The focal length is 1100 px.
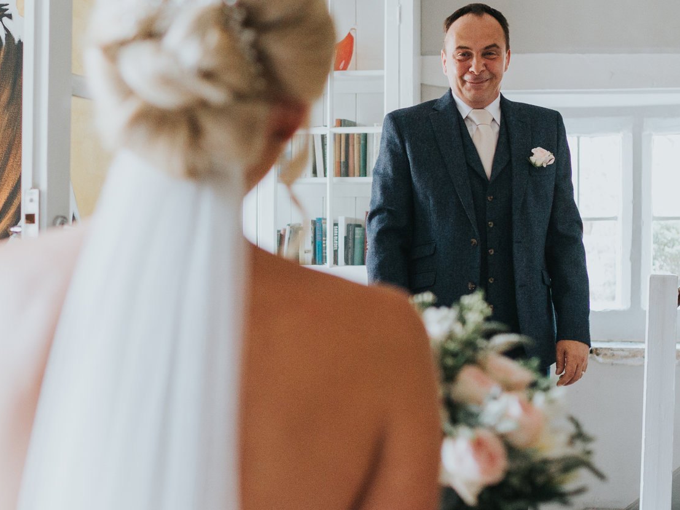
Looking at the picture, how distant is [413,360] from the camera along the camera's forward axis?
87 centimetres

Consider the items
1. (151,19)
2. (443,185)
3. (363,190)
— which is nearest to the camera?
(151,19)

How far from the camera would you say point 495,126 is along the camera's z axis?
9.72 feet

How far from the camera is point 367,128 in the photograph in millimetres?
4982

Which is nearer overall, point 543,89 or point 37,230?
point 37,230

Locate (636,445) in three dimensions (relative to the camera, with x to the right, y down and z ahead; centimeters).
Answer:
(130, 84, 500)

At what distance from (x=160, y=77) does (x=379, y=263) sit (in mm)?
2045

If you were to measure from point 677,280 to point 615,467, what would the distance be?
154 centimetres

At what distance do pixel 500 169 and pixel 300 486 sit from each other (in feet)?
6.90

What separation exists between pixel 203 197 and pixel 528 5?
4.45m

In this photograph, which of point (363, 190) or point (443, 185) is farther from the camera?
point (363, 190)

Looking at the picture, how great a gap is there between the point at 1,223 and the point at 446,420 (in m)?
2.08

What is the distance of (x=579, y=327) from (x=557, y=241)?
0.75 ft

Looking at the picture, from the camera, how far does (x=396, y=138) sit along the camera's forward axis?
9.51ft

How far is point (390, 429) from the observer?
0.87 m

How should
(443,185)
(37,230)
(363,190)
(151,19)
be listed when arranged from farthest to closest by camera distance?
(363,190), (443,185), (37,230), (151,19)

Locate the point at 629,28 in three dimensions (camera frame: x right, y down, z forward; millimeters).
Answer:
(1306, -1026, 5075)

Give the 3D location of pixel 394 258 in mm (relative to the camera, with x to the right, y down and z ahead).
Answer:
(137, 10, 2860)

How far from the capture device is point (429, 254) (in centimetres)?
286

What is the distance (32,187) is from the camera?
2134 millimetres

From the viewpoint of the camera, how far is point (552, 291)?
2.97 m

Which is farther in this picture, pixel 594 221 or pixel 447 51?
pixel 594 221

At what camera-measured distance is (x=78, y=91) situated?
7.53ft
